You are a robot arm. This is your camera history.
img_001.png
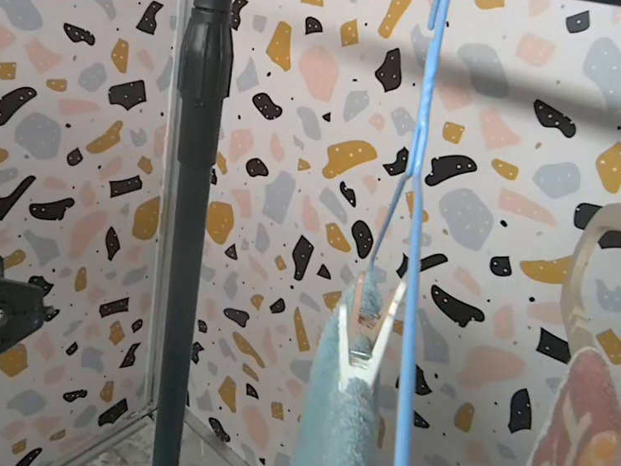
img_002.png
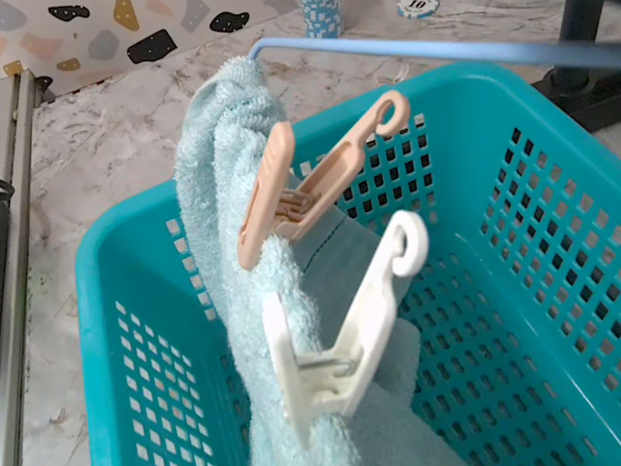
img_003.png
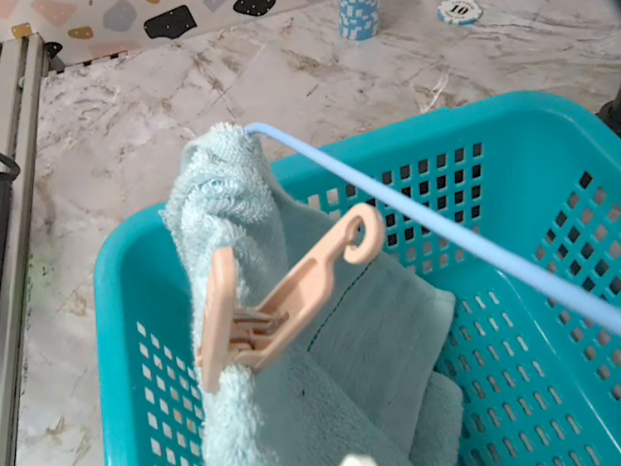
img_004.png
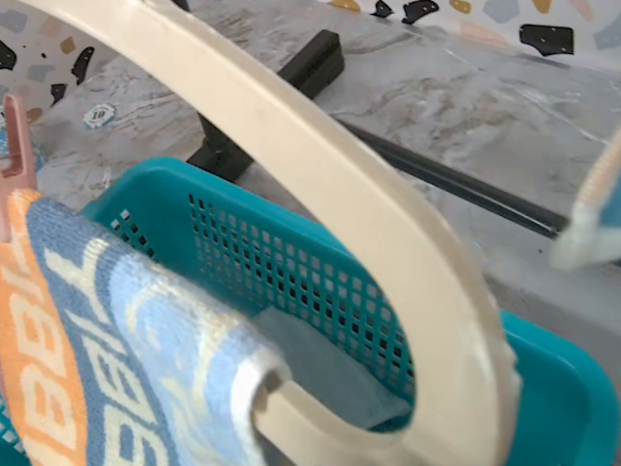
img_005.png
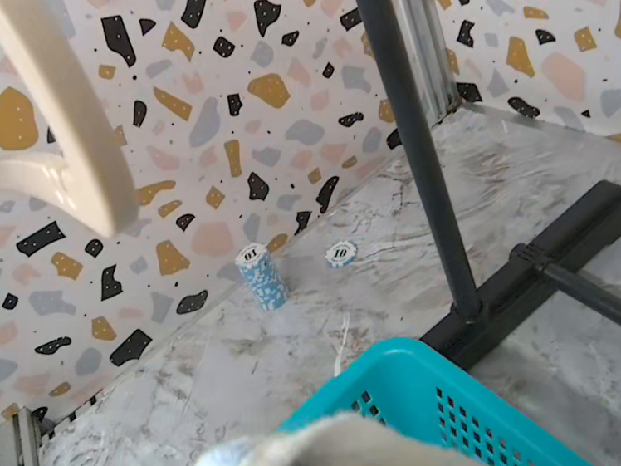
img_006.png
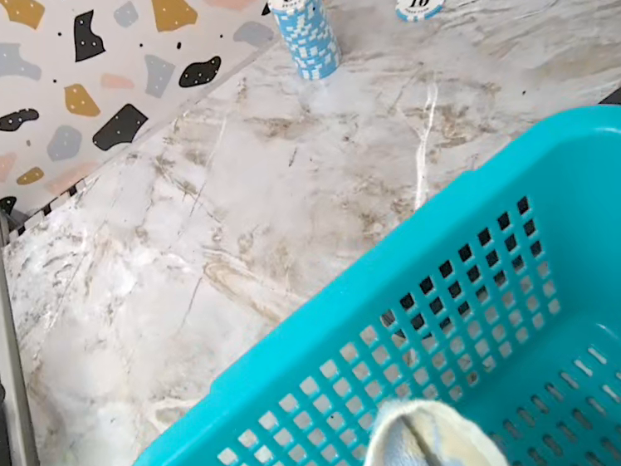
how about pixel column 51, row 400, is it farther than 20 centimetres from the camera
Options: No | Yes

Yes

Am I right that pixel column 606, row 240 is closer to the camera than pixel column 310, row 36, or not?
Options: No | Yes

Yes

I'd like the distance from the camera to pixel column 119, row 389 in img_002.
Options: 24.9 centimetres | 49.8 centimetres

24.9 centimetres

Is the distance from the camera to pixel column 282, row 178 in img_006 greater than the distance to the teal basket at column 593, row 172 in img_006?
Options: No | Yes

Yes

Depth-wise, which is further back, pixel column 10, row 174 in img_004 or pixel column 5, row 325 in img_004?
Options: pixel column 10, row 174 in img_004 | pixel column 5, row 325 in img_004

pixel column 5, row 325 in img_004

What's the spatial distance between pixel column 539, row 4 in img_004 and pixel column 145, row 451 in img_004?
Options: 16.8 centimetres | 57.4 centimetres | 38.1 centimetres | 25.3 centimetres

57.4 centimetres

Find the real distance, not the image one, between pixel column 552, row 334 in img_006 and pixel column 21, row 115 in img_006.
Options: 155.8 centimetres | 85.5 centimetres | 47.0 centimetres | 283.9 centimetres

47.0 centimetres

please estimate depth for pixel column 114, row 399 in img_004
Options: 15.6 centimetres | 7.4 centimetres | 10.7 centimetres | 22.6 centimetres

22.6 centimetres

